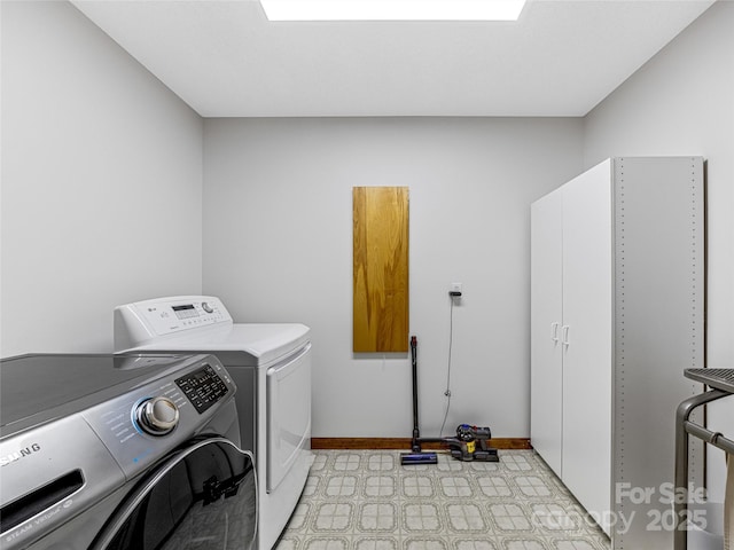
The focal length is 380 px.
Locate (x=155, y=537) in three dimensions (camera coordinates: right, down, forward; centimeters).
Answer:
(-44, 54, 79)

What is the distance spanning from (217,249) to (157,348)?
143cm

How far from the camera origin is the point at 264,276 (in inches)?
115

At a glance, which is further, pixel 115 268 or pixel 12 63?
pixel 115 268

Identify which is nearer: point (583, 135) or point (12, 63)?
point (12, 63)

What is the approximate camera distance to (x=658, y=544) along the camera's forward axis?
5.75 feet

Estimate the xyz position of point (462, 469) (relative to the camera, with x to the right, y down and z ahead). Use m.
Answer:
(0.64, 1.31, 2.57)

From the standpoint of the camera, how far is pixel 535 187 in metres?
2.88

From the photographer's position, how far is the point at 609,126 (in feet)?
8.22

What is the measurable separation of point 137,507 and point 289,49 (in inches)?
80.8

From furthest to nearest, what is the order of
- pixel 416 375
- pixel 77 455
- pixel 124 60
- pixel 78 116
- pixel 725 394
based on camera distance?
pixel 416 375, pixel 124 60, pixel 78 116, pixel 725 394, pixel 77 455

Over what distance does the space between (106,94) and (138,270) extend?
91 centimetres

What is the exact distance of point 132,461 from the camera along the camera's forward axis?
73cm

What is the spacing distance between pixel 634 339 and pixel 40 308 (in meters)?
2.55

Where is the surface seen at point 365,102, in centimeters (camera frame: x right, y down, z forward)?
(-1, -117, 260)

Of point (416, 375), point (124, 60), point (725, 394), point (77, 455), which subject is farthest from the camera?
point (416, 375)

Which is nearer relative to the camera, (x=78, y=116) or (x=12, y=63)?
(x=12, y=63)

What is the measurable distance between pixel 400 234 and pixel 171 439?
223 cm

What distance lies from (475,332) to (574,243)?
1.04 metres

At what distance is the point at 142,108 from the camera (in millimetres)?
2189

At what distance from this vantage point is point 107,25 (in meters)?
1.83

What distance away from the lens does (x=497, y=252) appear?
2.89 meters

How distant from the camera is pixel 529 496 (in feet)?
7.35
